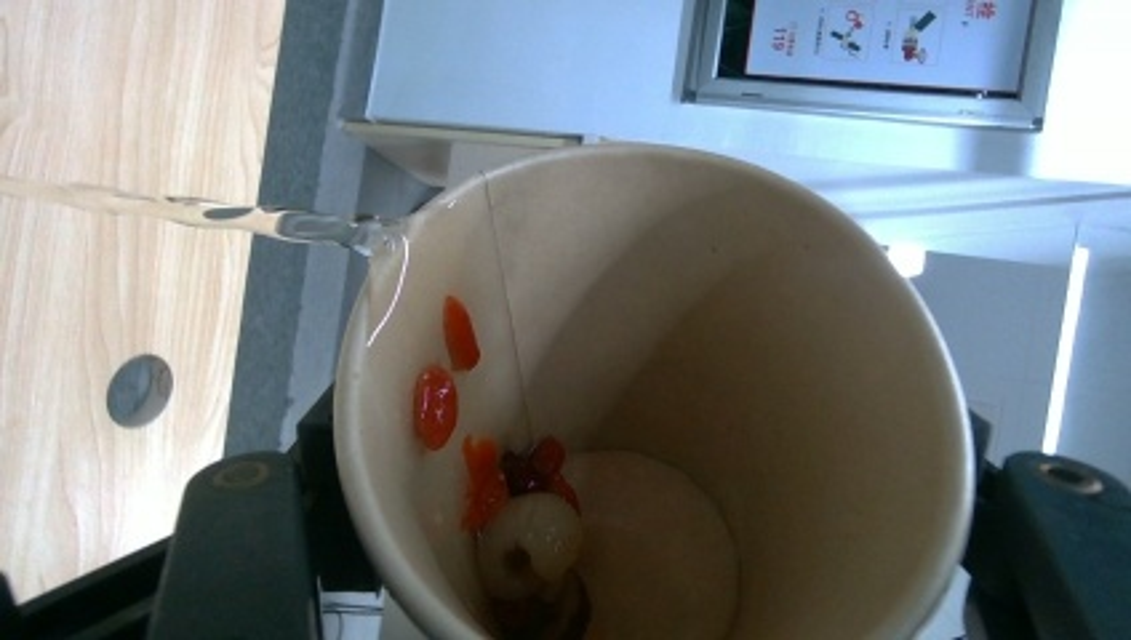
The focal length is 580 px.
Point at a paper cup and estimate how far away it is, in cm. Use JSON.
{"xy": [668, 401], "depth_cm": 14.7}
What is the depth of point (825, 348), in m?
0.09
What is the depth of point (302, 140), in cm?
141.0
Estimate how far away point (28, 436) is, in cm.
32.1
